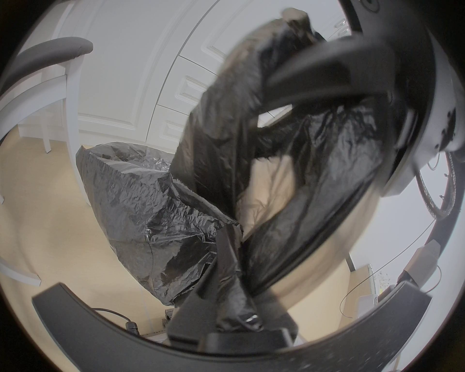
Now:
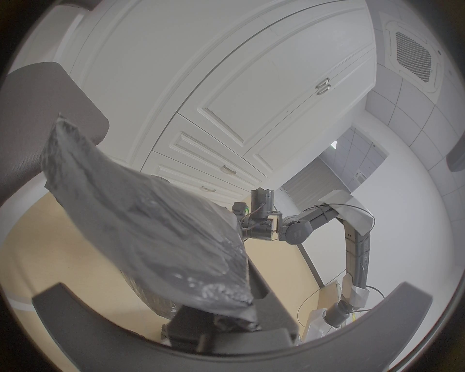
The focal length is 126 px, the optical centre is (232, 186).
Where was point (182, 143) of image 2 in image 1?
[189, 91]
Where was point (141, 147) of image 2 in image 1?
[144, 102]
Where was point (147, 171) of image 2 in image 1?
[155, 132]
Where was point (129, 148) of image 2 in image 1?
[131, 106]
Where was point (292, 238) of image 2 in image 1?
moved
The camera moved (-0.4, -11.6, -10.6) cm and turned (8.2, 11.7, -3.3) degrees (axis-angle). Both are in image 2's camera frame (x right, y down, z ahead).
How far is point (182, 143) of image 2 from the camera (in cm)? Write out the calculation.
Match in image 1: (189, 91)
Lens distortion: too large to triangulate
Depth by eye ≈ 47.7 cm
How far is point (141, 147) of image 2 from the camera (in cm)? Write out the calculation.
Match in image 1: (144, 102)
Lens distortion: too large to triangulate
Depth by eye ≈ 41.0 cm
